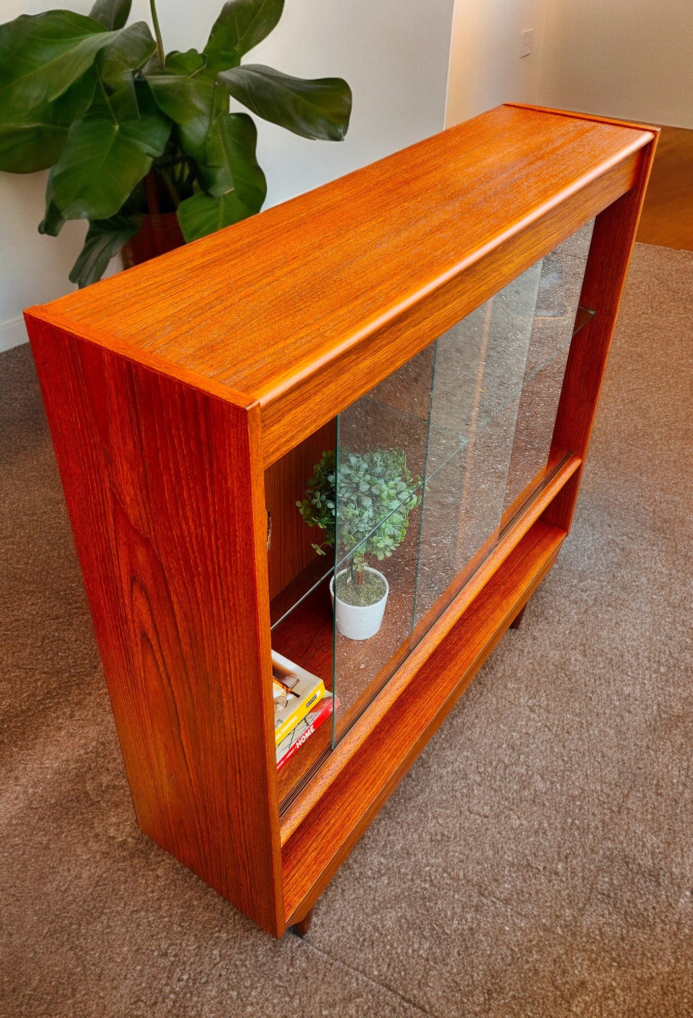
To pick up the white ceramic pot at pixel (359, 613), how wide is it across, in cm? 10.7 cm
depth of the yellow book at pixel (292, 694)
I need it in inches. 71.6 in
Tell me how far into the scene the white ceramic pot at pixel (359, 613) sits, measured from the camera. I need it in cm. 183.8 cm
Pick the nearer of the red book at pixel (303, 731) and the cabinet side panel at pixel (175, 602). the cabinet side panel
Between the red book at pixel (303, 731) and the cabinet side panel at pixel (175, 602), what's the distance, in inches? 14.8 in
